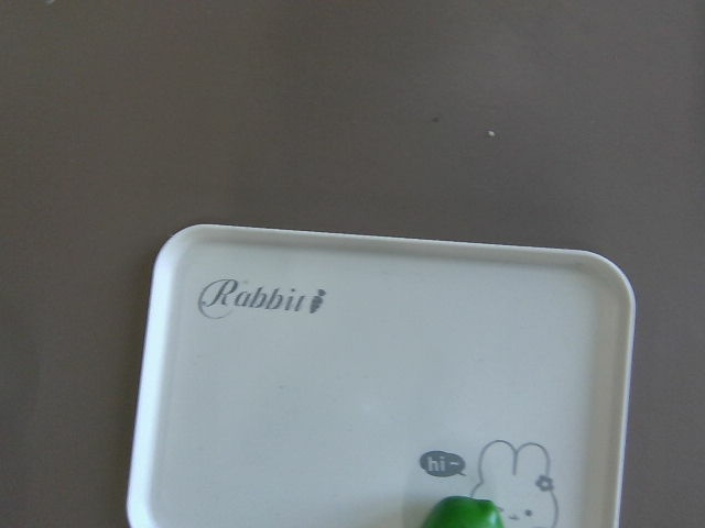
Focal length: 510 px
From where this photo was taken, how far away is point (125, 56)? Use centimeters. Just the number. Answer: 37.1
So is point (67, 339) further from the camera than 24 cm, would you say? Answer: yes
Where along the depth axis is point (533, 66), counting from the camera? Use centimeters. Just the number. Answer: 33.3
Tell me how far into the scene point (611, 183) sits, measured from the camera. Use centimeters. Just the number. Answer: 32.2
Point (257, 510) is how far from the camera? Use centimeters. Just the number. Answer: 33.5
Point (664, 212) — depth? Use centimeters. Just the number. Answer: 31.7
I want to know how far point (125, 56) is from point (533, 66). Use centimeters. Just the number. Answer: 28.8
